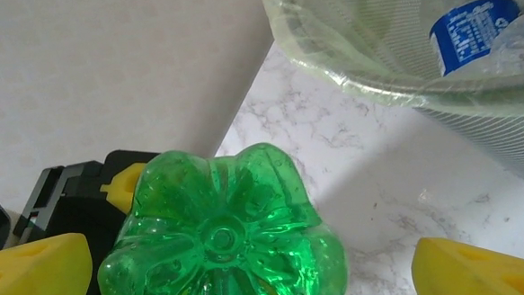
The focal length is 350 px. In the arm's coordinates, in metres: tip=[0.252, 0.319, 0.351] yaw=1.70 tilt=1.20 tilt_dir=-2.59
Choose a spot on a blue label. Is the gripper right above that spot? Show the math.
Blue label: pixel (473, 33)
Where the gripper would land: below the picture
Error right in the picture ≈ 0.053 m
Error up in the picture ≈ 0.151 m
Picture right, in the arm's axes = (cos(yaw), sin(yaw)) = (cos(1.70), sin(1.70)) = (-0.129, 0.992)
Picture up, in the arm's axes = (-sin(yaw), cos(yaw)) = (-0.992, -0.129)
Move = error right * picture right + error up * picture up = 0.053 * (-0.129, 0.992) + 0.151 * (-0.992, -0.129) = (-0.157, 0.033) m
Goal = tip + move = (0.252, 0.319) + (-0.157, 0.033) = (0.095, 0.352) m
Length of the move = sqrt((-0.157)^2 + 0.033^2) = 0.160 m
Lined up (within 0.02 m)? 0.160 >= 0.02, so no
